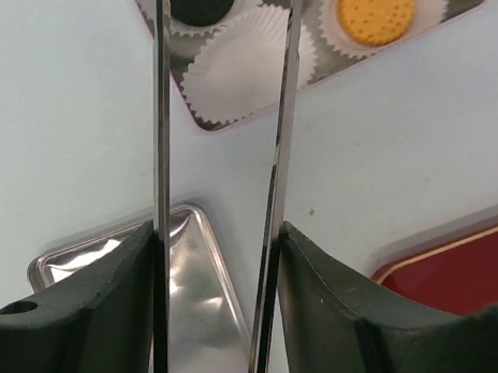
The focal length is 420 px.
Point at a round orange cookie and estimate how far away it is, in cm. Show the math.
Pixel: (377, 6)
Edges: (338, 7), (414, 7)
Size in the image = 414 - 338 = 76 px
Physical size ≈ 4.9 cm
Depth = focal length · physical size / size in the image = 420 · 4.9 / 76 = 27.1 cm
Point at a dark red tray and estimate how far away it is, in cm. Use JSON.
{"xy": [463, 275], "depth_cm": 30.4}
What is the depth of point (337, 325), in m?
0.07
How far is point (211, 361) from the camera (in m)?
0.29
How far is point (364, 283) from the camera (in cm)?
9.1
